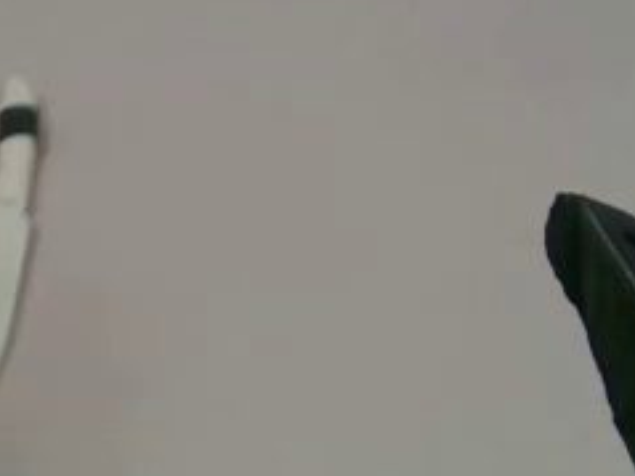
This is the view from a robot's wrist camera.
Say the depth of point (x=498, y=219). 43.4cm
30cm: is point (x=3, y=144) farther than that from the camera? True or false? True
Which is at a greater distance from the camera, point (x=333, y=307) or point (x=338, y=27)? Point (x=338, y=27)
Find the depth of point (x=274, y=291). 38.4cm
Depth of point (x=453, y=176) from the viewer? 45.1cm
